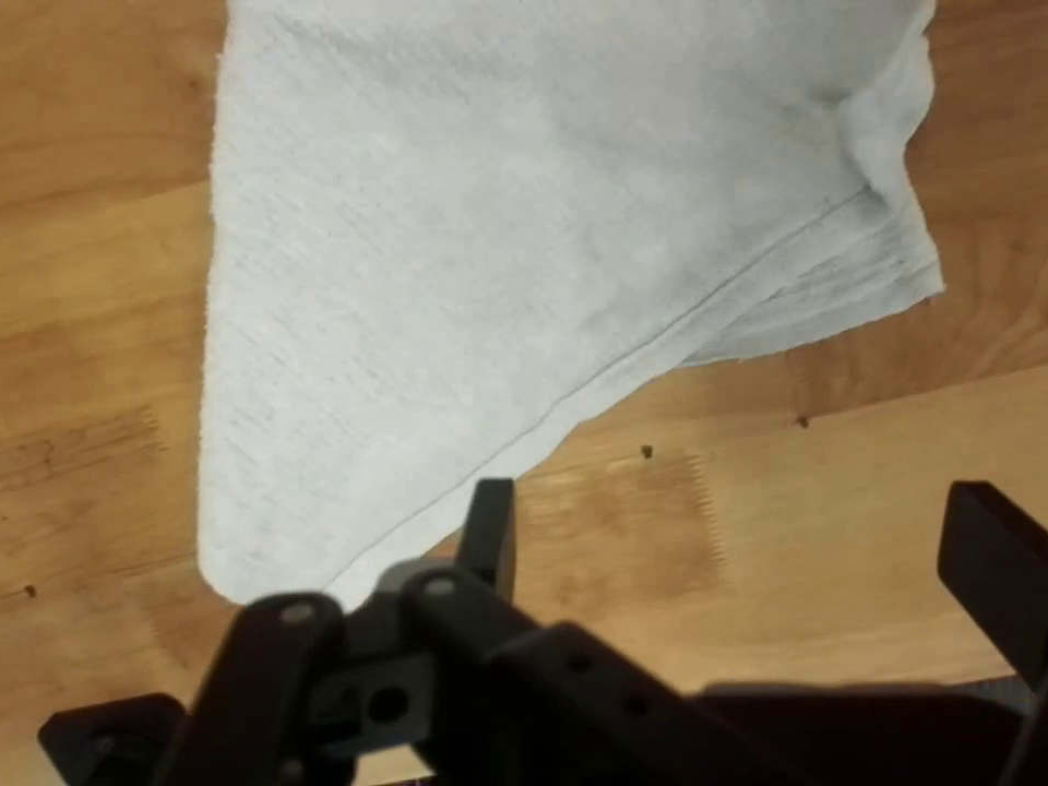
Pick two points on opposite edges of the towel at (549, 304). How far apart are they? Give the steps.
Physical size ≈ 27.1 cm
Endpoints: (207, 304), (914, 304)
Size in the image = 914 − 207 = 707 px
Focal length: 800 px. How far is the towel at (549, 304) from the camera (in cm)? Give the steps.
Distance from the camera = focal length × physical size ÷ size in the image = 800 × 27.1 ÷ 707 = 30.7 cm
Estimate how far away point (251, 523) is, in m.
0.344
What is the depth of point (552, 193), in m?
0.299
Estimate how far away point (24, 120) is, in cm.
30.2
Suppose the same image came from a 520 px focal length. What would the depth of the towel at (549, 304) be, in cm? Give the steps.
Distance from the camera = focal length × physical size ÷ size in the image = 520 × 27.1 ÷ 707 = 19.9 cm
